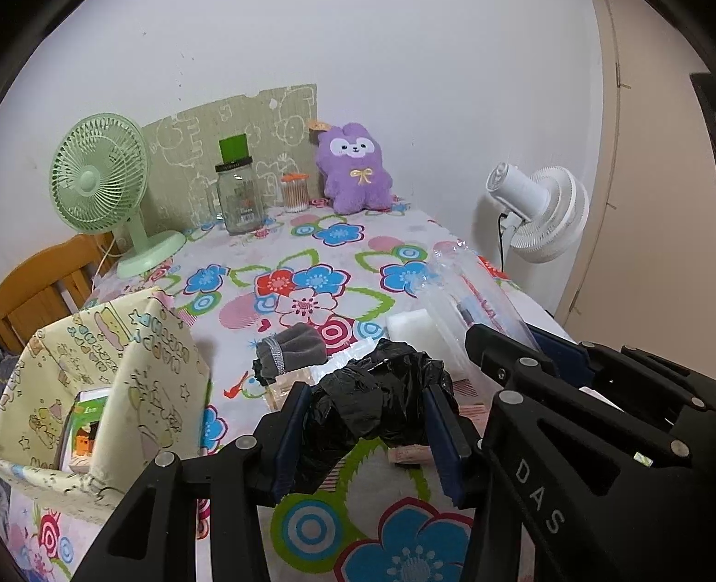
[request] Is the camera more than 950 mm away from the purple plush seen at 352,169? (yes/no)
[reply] No.
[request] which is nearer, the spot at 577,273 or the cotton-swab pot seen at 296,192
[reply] The cotton-swab pot seen at 296,192, by the look of it.
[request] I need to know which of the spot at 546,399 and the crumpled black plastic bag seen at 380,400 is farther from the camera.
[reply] The crumpled black plastic bag seen at 380,400 is further away.
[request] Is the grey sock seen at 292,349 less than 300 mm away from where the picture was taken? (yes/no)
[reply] Yes.
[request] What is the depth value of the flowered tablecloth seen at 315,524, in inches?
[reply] I'd estimate 5.0 in.
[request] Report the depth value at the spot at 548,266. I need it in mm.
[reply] Estimated at 1025 mm.
